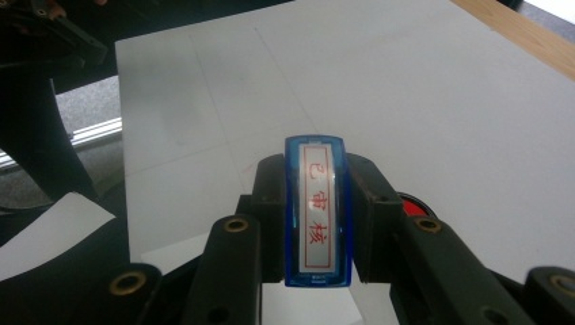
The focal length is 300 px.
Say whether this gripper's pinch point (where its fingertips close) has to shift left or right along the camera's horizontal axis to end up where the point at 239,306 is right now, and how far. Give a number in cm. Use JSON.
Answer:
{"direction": "left", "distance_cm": 1.7}

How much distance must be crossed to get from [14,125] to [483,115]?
0.539 m

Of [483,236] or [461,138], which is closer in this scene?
[483,236]

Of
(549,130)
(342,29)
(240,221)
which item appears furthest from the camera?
(342,29)

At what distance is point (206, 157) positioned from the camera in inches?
11.88

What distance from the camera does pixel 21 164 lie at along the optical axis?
40.1cm

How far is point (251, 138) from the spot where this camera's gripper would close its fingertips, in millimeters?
208

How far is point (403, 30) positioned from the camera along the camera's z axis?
16.18 inches

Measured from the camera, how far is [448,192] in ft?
0.863

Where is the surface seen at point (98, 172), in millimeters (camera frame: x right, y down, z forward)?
(-762, 43, 1183)

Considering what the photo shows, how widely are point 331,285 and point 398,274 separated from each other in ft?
0.060

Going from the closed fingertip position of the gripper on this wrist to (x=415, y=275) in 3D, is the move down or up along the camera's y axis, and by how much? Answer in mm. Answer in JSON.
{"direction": "down", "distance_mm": 17}

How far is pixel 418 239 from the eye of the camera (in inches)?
2.55

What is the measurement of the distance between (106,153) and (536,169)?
1.382 m

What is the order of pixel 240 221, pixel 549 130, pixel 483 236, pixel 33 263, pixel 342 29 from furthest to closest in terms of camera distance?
pixel 342 29 → pixel 549 130 → pixel 33 263 → pixel 483 236 → pixel 240 221

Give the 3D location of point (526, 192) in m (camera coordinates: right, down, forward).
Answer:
(0.212, 0.027, 0.259)

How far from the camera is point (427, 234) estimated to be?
0.066 metres

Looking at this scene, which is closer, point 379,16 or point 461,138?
point 461,138

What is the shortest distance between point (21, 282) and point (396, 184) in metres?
0.336

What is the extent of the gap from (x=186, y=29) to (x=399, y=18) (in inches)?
12.48

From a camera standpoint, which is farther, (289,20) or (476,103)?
(289,20)

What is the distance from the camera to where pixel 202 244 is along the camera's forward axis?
0.814ft

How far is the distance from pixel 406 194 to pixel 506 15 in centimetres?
39.6

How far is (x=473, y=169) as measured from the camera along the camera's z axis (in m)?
0.276

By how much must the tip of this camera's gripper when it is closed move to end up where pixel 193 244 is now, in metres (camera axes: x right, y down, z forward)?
(-0.088, 0.063, 0.136)

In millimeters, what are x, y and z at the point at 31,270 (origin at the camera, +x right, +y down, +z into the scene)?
(-224, 95, 257)

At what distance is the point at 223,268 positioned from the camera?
0.056 m
